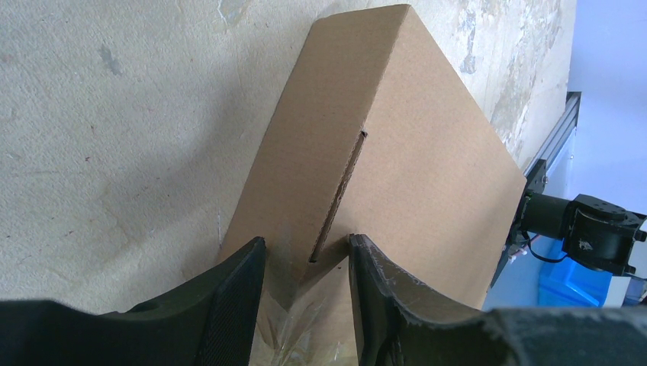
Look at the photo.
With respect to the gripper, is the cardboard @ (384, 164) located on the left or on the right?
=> right
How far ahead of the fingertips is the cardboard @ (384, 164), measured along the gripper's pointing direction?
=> 2.9 centimetres
